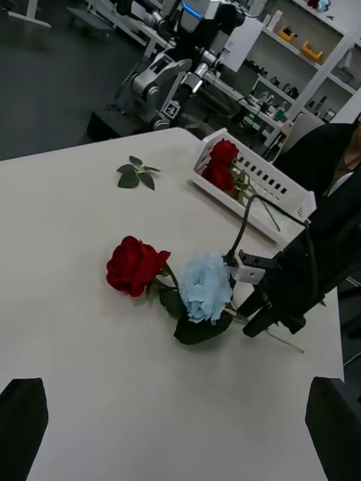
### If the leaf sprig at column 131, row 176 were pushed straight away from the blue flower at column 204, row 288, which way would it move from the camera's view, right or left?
Left.

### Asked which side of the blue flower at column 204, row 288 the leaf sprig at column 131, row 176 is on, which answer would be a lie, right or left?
Right.

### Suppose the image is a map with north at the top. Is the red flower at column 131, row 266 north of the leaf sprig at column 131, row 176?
No.

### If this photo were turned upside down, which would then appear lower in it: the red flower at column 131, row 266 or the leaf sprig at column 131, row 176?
The leaf sprig.

